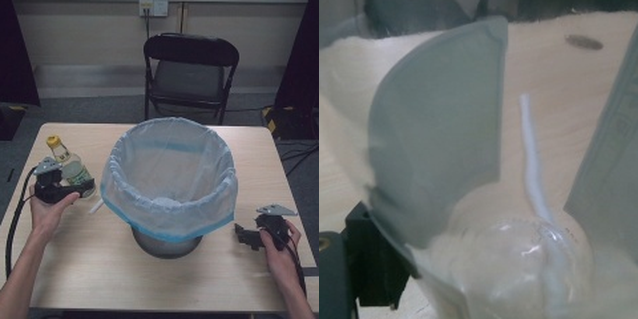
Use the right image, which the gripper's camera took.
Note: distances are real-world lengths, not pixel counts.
The distance separating point column 323, row 172 and point column 344, row 202 is roughly 3.1 cm.
Of point column 344, row 202 and point column 431, row 315, the one nearer the lens is point column 431, row 315.
The camera is separated from point column 323, row 172 by 21.4 cm.
Point column 416, row 304 lies at roughly 16.1 cm from the camera.
Point column 339, row 161 is at a depth of 22.7 cm.
